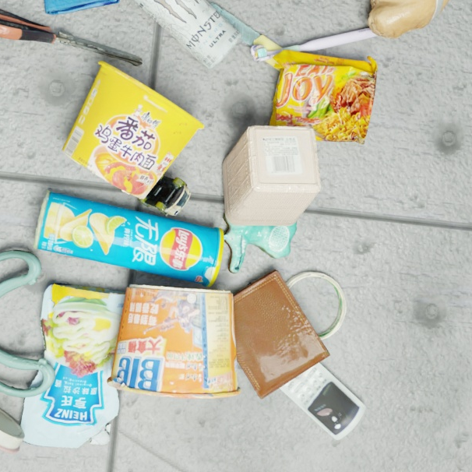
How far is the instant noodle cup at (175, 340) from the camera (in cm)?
80.1
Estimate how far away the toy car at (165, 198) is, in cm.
82.3
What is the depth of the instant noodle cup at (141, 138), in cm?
80.0
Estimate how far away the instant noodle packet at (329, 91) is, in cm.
85.8
